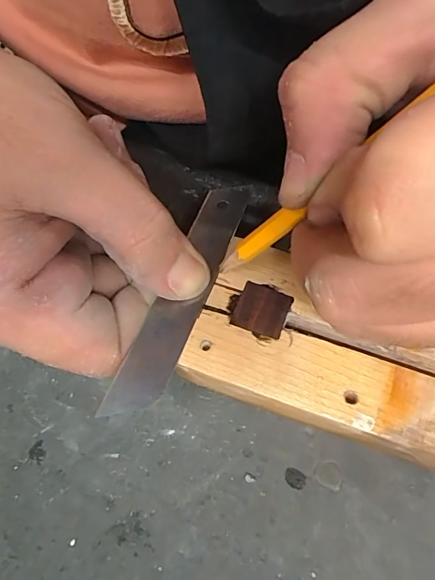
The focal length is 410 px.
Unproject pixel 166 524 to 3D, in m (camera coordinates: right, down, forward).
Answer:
(-0.017, 0.080, 0.144)

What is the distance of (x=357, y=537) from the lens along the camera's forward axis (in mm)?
138

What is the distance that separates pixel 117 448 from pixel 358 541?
0.089 m

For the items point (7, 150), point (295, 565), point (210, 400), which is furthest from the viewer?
point (210, 400)

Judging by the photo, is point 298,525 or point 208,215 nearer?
point 298,525

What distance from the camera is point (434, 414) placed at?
5.05 inches

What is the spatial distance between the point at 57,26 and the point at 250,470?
0.211m

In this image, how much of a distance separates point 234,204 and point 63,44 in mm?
122

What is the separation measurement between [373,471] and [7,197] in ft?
0.489

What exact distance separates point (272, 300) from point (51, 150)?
8.7cm

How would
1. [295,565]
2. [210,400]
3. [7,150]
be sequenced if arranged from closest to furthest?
[7,150]
[295,565]
[210,400]

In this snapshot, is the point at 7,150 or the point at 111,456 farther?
the point at 111,456

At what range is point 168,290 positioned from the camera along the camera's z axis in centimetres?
14.6

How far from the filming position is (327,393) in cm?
13.3

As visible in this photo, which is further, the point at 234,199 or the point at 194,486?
the point at 234,199

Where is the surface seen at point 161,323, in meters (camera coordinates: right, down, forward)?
(-0.020, 0.012, 0.148)

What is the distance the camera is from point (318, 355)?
0.139 meters

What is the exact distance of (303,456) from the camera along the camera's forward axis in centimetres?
15.1

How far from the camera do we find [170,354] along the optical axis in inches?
5.63

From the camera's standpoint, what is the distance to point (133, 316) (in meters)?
0.147

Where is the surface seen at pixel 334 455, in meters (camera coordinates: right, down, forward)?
(0.042, 0.060, 0.149)

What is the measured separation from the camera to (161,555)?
0.459ft

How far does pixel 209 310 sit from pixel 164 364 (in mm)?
25
